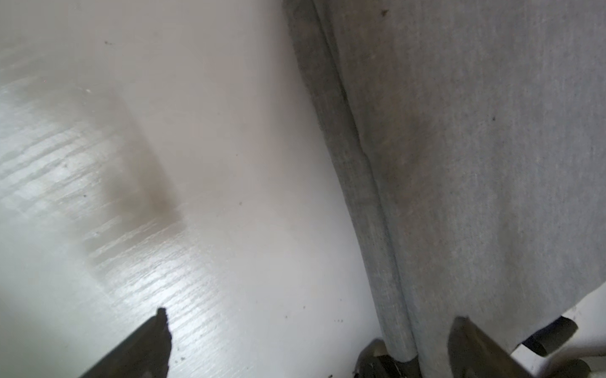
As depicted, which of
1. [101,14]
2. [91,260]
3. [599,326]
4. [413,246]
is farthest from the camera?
[599,326]

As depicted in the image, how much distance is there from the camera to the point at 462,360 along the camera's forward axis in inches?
3.47

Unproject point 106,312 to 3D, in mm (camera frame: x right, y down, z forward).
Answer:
(-85, 50, 127)

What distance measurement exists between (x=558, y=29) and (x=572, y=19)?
10mm

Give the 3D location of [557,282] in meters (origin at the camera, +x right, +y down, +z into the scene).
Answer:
(0.179, 0.061, 0.198)

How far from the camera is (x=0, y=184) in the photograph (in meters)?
0.099

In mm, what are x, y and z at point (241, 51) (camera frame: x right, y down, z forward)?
(-25, -54, 114)

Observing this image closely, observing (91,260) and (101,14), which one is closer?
(101,14)

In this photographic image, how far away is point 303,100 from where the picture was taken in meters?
0.130

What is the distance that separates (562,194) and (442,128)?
0.357 feet

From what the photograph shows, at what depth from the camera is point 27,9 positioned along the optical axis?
88mm

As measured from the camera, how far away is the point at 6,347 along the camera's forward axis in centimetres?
11.6

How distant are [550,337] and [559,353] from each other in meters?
0.194

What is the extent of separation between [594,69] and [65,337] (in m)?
0.287

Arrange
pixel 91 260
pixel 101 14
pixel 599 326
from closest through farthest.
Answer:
pixel 101 14, pixel 91 260, pixel 599 326

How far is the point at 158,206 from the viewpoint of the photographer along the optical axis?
0.400ft

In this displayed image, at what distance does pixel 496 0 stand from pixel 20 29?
176 millimetres

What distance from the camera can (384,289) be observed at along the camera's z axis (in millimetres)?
155

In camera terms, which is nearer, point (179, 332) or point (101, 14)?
point (101, 14)

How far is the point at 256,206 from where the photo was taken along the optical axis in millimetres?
138

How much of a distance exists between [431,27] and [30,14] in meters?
0.139

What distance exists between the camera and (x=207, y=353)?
0.153m
